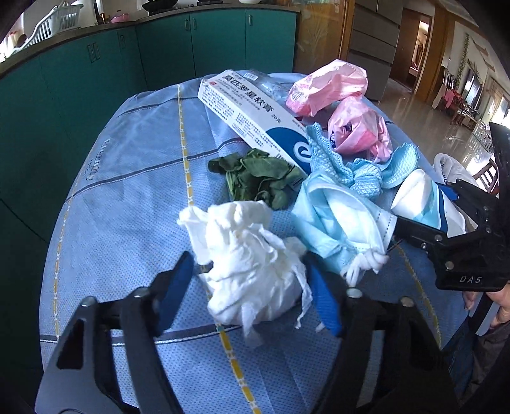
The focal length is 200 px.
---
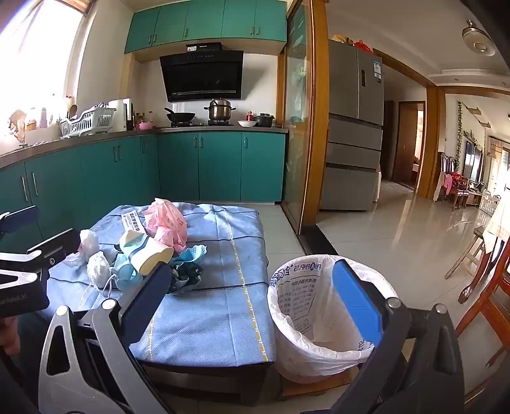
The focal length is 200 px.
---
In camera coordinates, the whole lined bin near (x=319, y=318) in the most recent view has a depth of 46.8 centimetres.
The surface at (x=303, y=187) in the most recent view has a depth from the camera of 138.7 centimetres.
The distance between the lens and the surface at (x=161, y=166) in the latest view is 182.9 centimetres.
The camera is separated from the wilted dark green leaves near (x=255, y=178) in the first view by 15.5 centimetres.
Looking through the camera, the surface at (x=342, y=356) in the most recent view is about 19.6 centimetres away.
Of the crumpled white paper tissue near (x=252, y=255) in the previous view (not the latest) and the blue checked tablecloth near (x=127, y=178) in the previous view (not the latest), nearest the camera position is the crumpled white paper tissue.
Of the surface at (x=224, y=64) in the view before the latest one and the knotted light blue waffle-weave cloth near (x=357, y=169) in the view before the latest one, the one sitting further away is the surface at (x=224, y=64) in the view before the latest one.
